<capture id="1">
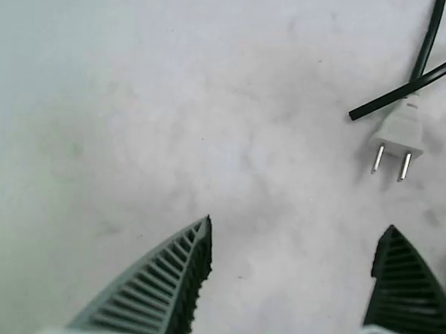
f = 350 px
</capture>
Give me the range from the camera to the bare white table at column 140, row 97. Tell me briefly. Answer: I'd estimate 17.7 cm.
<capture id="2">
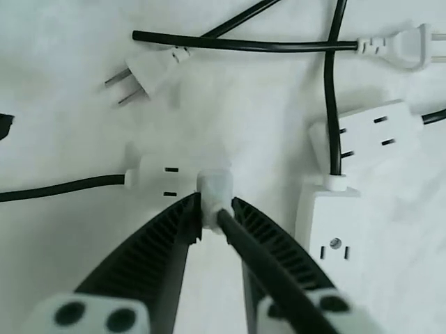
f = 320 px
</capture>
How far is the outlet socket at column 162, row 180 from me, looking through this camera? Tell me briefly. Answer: About 17.8 cm.
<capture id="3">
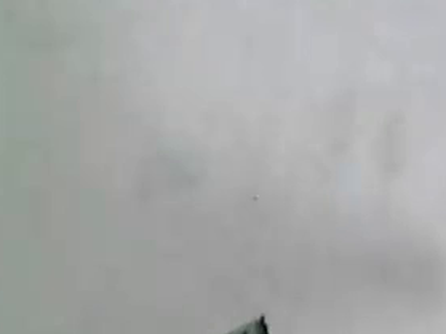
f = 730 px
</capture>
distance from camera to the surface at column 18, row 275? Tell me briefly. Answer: 14.7 cm or so.
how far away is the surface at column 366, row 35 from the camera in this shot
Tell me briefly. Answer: Somewhere near 12.9 cm.
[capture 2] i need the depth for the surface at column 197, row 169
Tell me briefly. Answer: Looks like 17.9 cm.
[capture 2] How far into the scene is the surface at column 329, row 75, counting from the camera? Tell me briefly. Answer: Close to 17.6 cm.
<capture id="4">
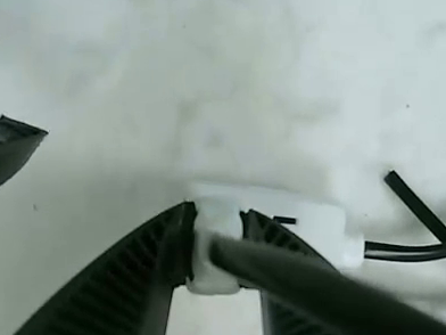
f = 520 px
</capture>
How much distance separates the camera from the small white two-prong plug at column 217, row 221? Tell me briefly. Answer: Maybe 12.7 cm.
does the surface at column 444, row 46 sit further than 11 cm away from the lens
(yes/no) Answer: yes
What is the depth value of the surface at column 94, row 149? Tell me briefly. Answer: The camera is 17.5 cm from the surface at column 94, row 149.
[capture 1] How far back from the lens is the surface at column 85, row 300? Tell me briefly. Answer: 16.3 cm or so.
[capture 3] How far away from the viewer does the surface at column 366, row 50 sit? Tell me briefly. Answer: I'd estimate 12.9 cm.
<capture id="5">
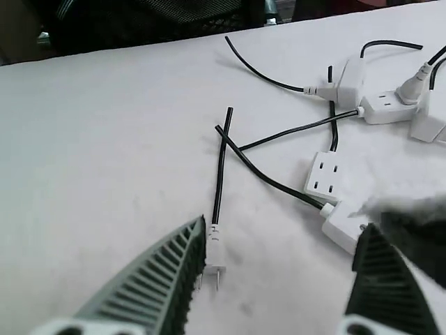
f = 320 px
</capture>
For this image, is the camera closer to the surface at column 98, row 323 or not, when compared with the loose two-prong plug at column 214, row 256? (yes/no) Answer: yes
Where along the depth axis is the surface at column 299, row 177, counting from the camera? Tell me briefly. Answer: It's about 25.5 cm away.
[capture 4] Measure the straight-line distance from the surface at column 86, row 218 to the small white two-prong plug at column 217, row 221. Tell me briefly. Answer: It comes to 6.2 cm.
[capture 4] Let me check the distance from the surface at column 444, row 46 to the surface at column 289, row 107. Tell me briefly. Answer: It comes to 6.1 cm.
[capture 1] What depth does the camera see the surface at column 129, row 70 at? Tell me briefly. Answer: About 18.1 cm from the camera.
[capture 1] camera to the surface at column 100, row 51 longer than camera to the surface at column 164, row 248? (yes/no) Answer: yes
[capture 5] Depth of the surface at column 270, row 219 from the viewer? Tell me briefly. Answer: About 23.6 cm from the camera.
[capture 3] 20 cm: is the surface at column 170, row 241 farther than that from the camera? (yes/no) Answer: no
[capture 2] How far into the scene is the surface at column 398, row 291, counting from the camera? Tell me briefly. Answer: About 17.8 cm.
